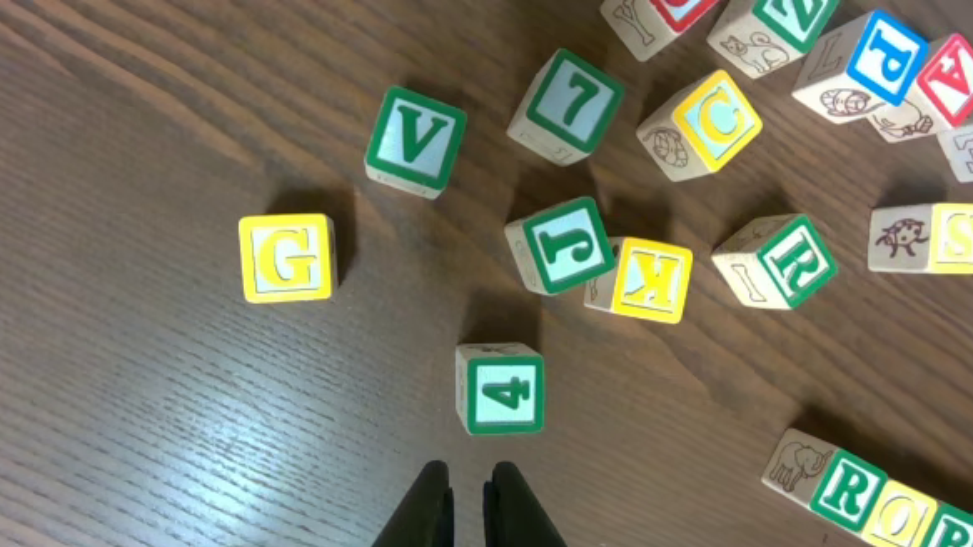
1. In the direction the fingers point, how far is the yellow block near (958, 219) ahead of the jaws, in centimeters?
~15 cm
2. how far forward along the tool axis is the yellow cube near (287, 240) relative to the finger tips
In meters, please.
~0.11 m
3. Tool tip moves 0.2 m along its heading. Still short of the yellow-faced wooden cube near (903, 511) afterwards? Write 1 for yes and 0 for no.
0
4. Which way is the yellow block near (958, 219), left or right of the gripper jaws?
Right
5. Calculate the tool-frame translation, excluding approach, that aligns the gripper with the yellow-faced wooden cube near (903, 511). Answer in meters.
0.20 m right and 0.12 m down
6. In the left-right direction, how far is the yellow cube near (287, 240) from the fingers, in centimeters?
6 cm left
